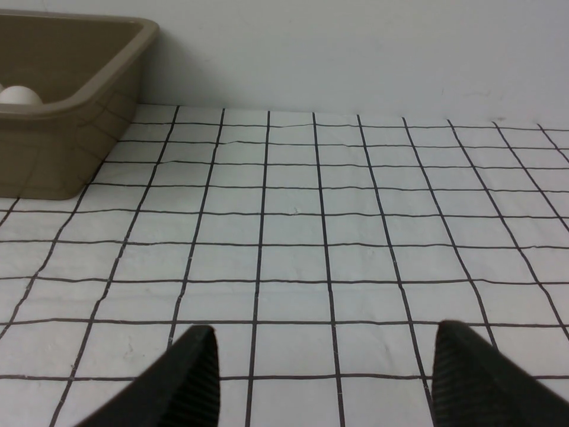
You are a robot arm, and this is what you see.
Is the spot at (x=485, y=285) out past 200 mm from the camera? Yes or no?
Yes.
Along the viewing direction, how far away is the spot at (x=258, y=175) in millimetres?
470 mm.
Guess how far the spot at (x=200, y=223) is from the lens. Give it in millimetres.
409 mm.
Quick one: depth of the spot at (x=387, y=152) in millimetres?
509 mm.
